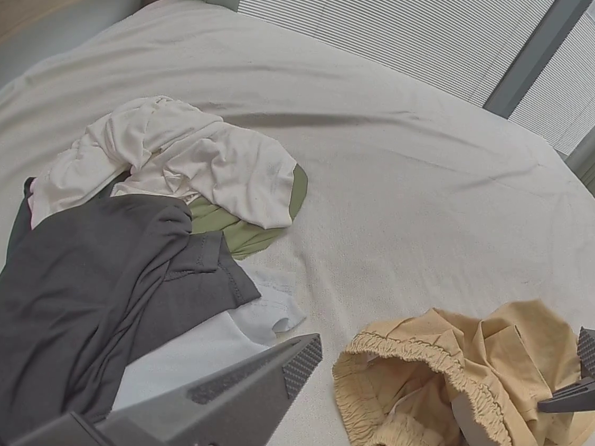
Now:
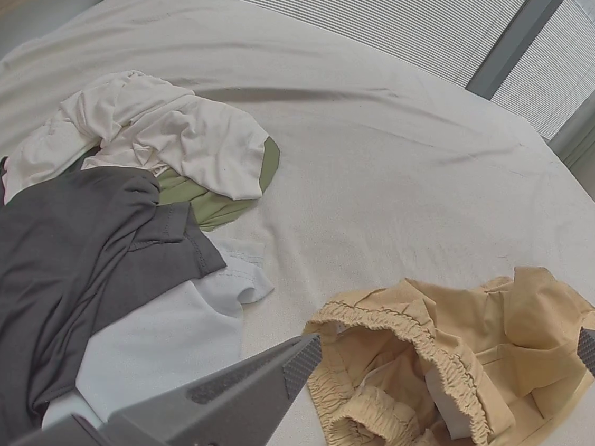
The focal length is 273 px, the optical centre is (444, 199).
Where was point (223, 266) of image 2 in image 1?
[258, 296]
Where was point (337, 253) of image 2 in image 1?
[366, 281]
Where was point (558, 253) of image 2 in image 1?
[578, 275]
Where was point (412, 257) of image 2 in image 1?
[437, 284]
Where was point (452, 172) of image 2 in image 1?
[474, 196]
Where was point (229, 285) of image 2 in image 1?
[264, 315]
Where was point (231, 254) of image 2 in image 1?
[264, 283]
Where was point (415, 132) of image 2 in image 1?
[437, 156]
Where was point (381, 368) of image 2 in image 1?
[410, 395]
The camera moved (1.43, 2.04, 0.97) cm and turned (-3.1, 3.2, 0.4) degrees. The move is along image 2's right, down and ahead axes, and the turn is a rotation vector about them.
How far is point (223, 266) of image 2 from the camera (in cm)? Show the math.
Match in image 1: (258, 296)
Lens distortion: too large to triangulate
Depth ≈ 20.7 cm
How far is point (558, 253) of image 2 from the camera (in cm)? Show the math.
Match in image 1: (578, 275)
Lens distortion: too large to triangulate
Depth ≈ 62.2 cm
